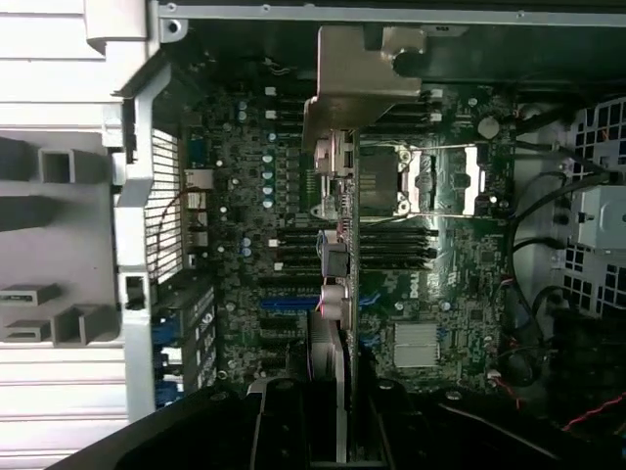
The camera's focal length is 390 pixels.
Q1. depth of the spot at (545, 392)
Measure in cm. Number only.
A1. 36.4

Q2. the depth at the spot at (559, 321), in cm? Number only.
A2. 33.3

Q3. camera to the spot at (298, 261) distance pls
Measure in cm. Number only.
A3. 36.8

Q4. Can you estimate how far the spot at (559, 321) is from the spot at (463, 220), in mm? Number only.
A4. 120

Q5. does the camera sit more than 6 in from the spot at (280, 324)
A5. yes

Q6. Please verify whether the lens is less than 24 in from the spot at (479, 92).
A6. yes

